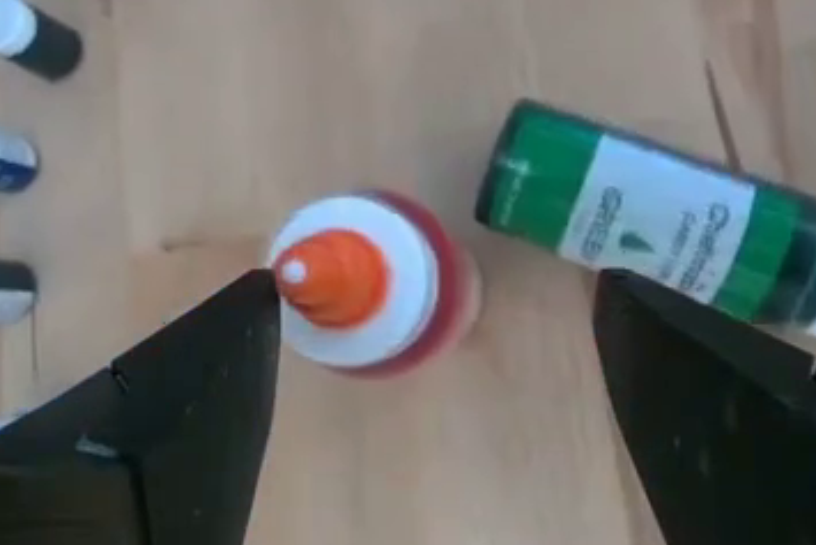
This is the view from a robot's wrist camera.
1. A gripper sweeps horizontally across the image from the left edge to the right edge. Which does it pass first, the green bottle seen at <697, 240> or the red food coloring bottle seen at <382, 306>?
The red food coloring bottle
2. Suppose a coordinate system puts the red food coloring bottle seen at <382, 306> at a lower x than the green bottle seen at <697, 240>. Toward which image side, right or left, does x increase?
Right
